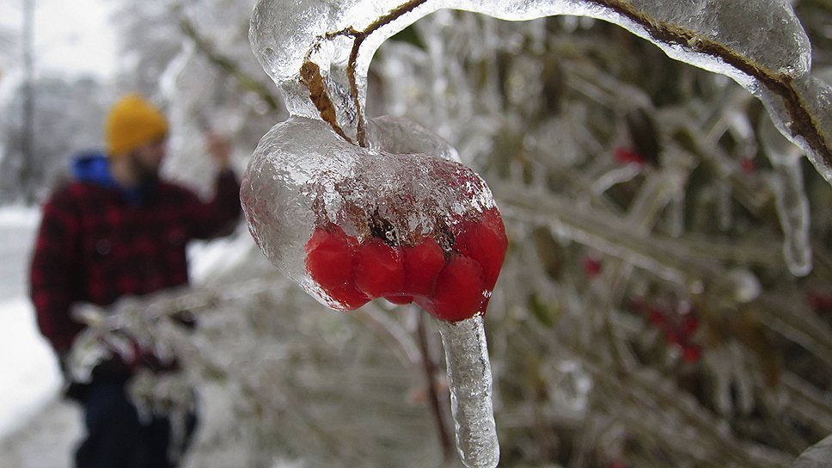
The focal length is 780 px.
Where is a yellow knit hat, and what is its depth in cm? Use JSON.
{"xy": [132, 125], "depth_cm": 264.3}
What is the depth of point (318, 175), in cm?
68.5
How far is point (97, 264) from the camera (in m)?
2.440
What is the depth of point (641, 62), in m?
1.671
